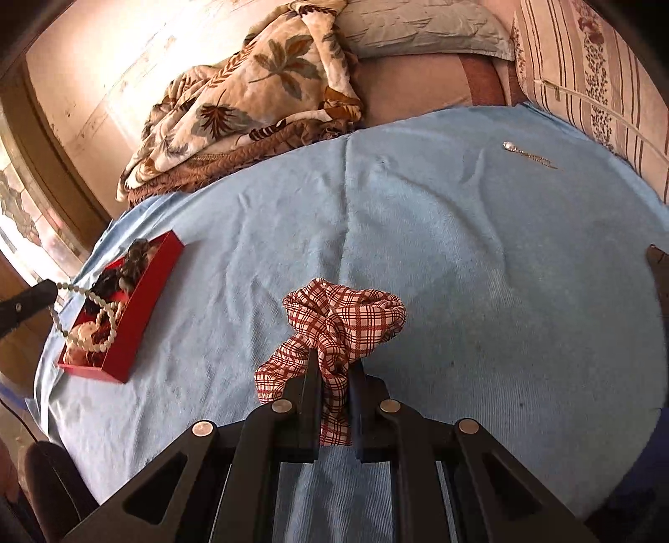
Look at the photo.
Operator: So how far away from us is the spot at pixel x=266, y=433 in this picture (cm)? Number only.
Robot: 6.4
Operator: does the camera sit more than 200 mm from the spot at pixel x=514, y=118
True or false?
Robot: true
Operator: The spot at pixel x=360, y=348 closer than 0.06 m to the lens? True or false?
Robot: false
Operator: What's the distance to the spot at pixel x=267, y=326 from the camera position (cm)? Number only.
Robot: 19.5
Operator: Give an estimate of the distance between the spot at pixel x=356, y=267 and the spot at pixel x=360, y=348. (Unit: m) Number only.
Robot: 0.108
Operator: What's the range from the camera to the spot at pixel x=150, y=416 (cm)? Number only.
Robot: 16.3
